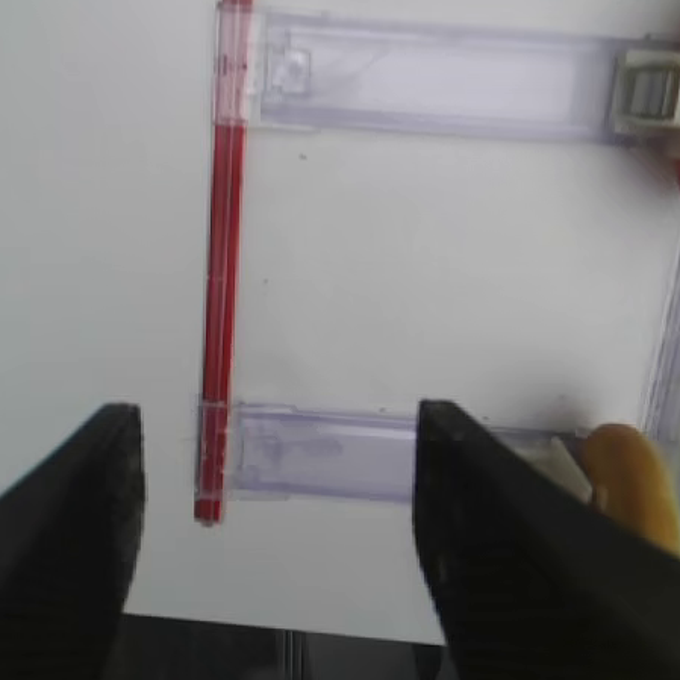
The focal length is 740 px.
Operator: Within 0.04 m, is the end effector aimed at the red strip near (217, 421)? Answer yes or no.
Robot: no
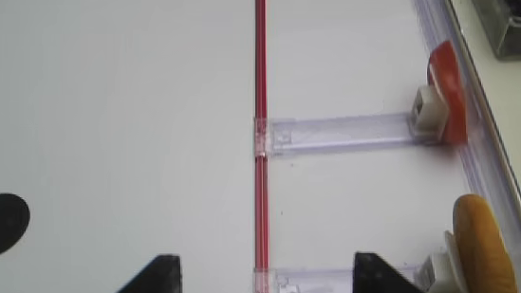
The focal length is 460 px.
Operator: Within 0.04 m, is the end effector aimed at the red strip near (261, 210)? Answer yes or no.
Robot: no
